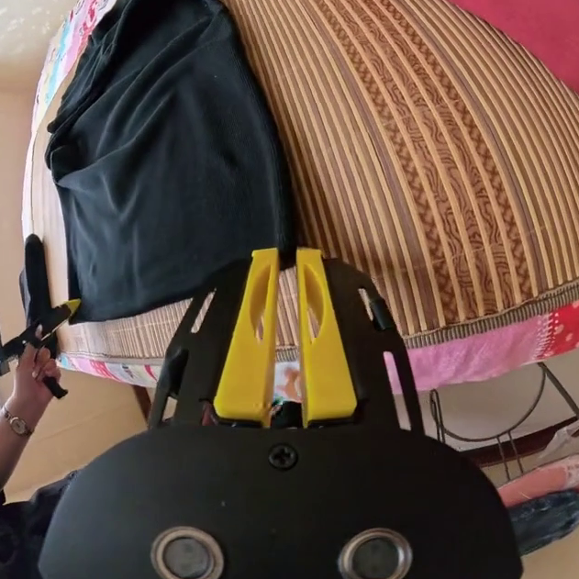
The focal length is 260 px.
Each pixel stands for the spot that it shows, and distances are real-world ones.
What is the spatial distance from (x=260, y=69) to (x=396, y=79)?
125 mm

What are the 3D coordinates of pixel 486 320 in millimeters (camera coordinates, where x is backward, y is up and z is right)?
(-139, -24, 127)

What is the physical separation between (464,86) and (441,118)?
3.4 centimetres

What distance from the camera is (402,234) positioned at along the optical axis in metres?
0.155

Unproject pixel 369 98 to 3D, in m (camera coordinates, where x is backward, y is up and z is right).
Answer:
(-0.146, 0.133, 0.058)

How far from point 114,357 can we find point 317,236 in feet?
1.221

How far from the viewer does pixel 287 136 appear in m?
0.178

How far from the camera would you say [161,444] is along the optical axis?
0.165ft

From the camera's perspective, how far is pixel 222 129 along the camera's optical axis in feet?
0.637

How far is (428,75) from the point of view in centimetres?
12.5

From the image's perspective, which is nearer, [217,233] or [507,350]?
[507,350]

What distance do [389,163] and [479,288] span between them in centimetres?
10.0

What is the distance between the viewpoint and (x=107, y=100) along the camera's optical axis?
0.266m

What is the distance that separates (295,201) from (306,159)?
3.3 centimetres

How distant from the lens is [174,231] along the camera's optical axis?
22.7cm

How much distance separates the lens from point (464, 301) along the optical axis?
0.472ft

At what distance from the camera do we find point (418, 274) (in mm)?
154

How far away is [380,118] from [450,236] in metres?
0.093

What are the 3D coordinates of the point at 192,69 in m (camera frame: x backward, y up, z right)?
(-0.202, 0.236, -0.107)

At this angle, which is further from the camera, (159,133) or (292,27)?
(159,133)
